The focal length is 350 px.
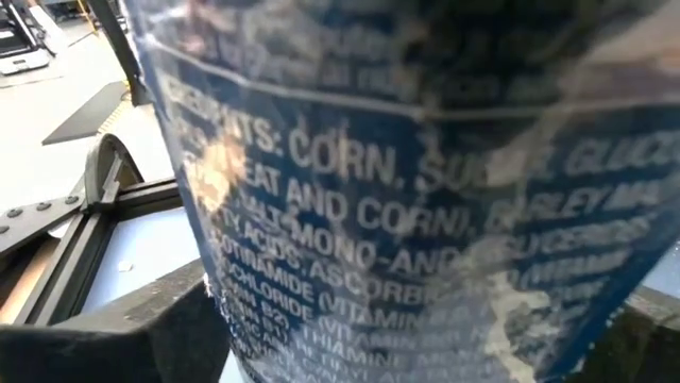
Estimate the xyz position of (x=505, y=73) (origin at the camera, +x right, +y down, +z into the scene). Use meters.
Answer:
(0.018, -0.013, 0.038)

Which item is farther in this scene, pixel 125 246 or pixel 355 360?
pixel 125 246

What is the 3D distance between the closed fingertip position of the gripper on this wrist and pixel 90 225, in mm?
287

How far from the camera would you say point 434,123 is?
0.134 feet

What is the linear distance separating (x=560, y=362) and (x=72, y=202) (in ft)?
1.26

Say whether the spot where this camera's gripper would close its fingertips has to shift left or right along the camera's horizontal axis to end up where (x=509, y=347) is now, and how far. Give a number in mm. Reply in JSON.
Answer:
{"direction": "right", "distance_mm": 19}

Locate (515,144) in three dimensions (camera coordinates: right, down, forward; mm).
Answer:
(21, -6, 41)

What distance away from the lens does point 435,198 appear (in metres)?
0.04

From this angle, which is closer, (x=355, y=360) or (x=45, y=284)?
(x=355, y=360)

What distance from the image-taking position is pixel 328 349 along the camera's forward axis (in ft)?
0.21

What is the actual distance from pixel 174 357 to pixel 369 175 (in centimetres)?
5.6

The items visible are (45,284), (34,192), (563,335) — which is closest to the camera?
(563,335)

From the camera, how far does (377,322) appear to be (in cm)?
5.7

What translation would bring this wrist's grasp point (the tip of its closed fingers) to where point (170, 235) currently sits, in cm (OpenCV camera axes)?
(-15.3, 1.5, 17.3)

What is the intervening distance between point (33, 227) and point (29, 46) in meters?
5.09

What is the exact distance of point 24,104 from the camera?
3.03m

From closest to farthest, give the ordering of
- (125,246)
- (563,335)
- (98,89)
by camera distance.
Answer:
(563,335), (125,246), (98,89)

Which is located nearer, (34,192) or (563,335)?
(563,335)

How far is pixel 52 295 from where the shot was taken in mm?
234

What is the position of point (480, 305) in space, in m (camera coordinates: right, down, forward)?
(0.022, 0.018, 0.054)

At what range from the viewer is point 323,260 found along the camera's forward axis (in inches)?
2.11

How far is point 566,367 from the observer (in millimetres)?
66

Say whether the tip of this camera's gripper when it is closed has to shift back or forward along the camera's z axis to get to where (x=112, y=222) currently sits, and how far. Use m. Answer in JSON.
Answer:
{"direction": "forward", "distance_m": 0.196}

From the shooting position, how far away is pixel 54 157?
2.22 m

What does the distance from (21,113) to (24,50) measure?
61.38 inches
